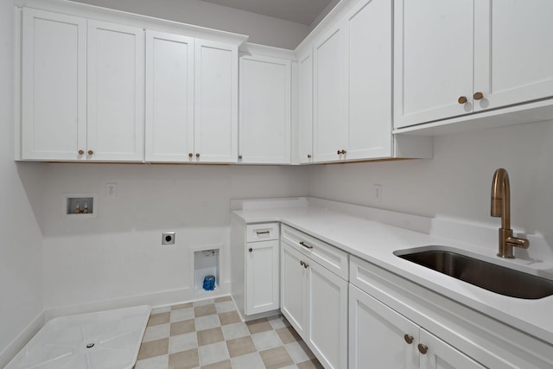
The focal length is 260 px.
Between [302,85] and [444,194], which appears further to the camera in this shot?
[302,85]

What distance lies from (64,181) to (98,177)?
24cm

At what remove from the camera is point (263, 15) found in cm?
270

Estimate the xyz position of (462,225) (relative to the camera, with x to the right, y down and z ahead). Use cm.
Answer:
(97, 22, 133)

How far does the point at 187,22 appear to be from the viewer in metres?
2.42

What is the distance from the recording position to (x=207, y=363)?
1.68 metres

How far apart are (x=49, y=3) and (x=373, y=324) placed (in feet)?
9.11

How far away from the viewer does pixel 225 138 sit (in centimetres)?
219

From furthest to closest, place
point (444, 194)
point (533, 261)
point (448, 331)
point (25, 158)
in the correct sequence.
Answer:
point (25, 158)
point (444, 194)
point (533, 261)
point (448, 331)

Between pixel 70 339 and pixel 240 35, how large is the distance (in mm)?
2706

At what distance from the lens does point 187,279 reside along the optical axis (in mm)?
2490

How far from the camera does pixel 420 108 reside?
1.22 m

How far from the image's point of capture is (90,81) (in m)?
1.83

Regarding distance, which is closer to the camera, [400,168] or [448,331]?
[448,331]

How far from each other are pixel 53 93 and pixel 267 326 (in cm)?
234

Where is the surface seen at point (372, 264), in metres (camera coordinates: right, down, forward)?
(0.43, 0.36, 1.13)

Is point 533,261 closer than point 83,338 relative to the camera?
Yes

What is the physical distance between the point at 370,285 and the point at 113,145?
195 centimetres

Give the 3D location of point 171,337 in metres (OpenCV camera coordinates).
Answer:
(-0.80, 1.17, 1.95)

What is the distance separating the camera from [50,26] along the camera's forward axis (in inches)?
68.9

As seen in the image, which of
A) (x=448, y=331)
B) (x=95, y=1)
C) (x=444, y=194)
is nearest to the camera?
(x=448, y=331)

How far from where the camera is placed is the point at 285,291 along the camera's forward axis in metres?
2.04

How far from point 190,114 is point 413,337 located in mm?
2013
